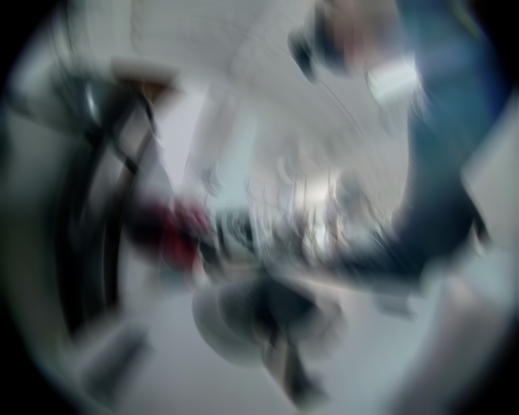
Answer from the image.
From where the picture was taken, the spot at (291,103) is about 1.4 metres away.
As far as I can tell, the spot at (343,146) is 1.8 metres from the camera.
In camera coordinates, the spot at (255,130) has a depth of 1.1 metres.
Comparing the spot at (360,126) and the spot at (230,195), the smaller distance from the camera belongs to the spot at (230,195).
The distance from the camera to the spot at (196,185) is 5.7 metres.
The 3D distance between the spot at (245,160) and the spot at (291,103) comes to 1.2 metres.
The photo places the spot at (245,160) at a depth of 1.0 metres.
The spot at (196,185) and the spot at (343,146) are 6.2 metres apart.
